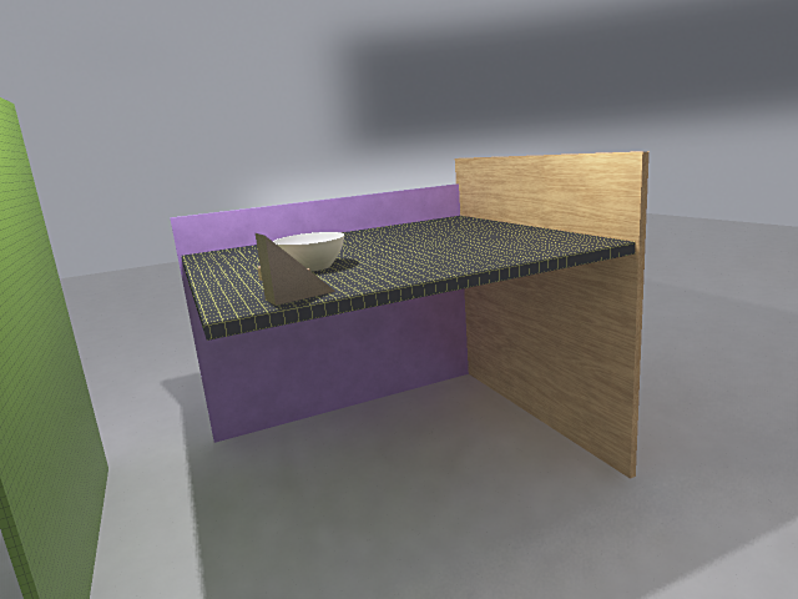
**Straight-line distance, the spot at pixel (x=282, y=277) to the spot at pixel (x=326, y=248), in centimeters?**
24.3 cm

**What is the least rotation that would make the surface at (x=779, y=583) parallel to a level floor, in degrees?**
0 deg

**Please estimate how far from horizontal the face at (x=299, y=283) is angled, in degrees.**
90 deg

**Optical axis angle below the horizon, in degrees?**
16 deg

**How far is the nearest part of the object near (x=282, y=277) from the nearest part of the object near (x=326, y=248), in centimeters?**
13.8 cm

